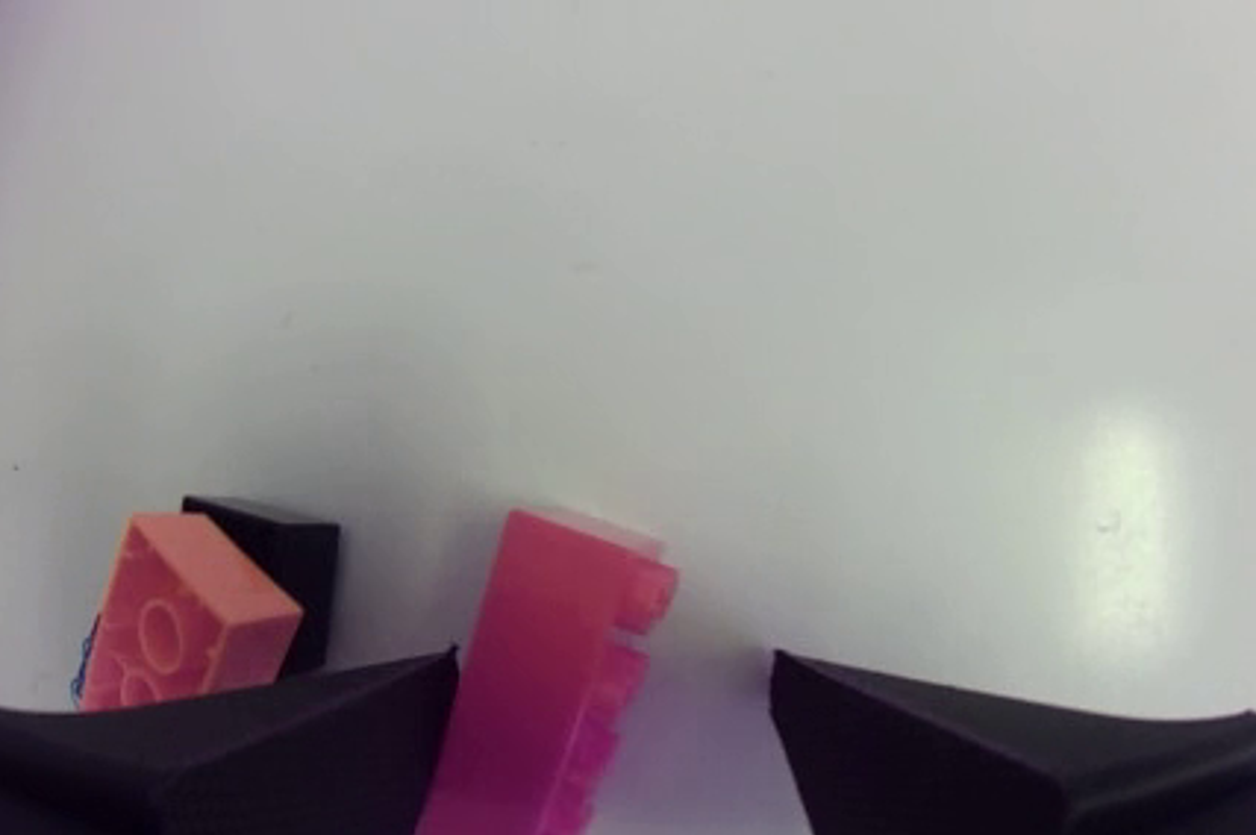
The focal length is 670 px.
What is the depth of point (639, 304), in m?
0.12
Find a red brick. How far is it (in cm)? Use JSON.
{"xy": [548, 707], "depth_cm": 9.5}
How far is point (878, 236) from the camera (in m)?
0.11
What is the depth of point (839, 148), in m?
0.12
